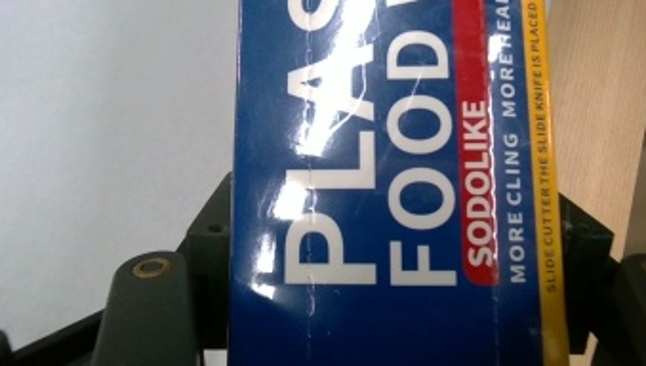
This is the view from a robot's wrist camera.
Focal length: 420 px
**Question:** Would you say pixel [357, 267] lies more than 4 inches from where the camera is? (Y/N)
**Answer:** N

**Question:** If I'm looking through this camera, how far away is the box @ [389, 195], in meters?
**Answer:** I'd estimate 0.073 meters.

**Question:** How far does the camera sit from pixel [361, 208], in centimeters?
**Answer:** Somewhere near 7.4 centimeters.

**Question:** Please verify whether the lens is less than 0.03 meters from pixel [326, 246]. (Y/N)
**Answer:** N

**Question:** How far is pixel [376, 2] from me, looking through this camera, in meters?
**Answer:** Pixel [376, 2] sits about 0.080 meters away.

